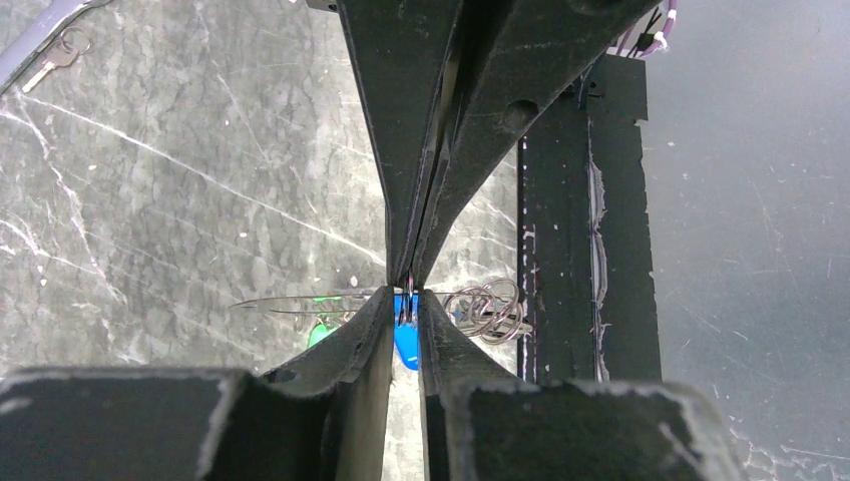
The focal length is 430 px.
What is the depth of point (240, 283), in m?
0.33
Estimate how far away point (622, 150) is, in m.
0.40
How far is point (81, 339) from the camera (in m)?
0.31
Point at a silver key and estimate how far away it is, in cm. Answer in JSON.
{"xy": [60, 57], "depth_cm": 35.6}
